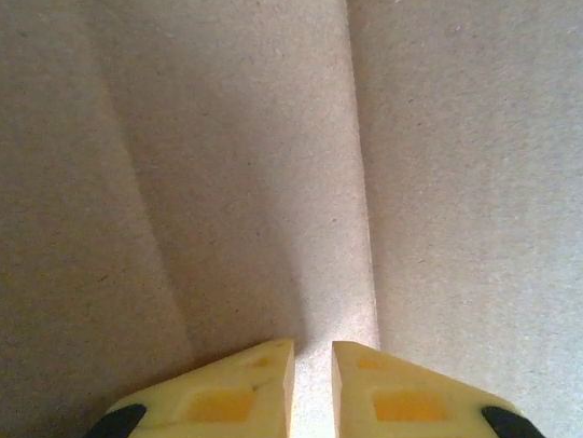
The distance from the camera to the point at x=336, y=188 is 10 cm.
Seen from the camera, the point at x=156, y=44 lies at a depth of 7 cm.
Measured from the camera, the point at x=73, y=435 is 7 cm away.
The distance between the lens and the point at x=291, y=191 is 9 cm.
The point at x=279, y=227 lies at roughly 9 cm from the camera.
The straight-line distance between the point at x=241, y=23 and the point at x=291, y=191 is 3 cm.
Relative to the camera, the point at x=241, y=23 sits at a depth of 7 cm.
